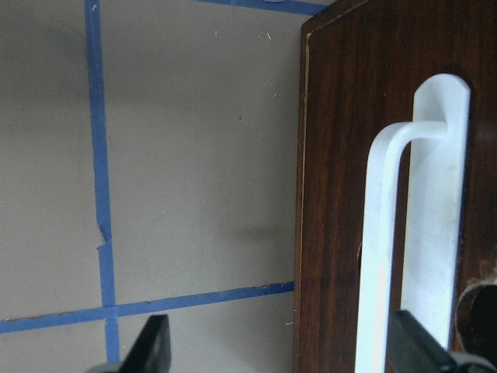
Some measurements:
What's the fingertip-to-target distance if the target is the handle near (x=437, y=130)?
A) 294 mm
B) 178 mm
C) 107 mm
D) 486 mm
C) 107 mm
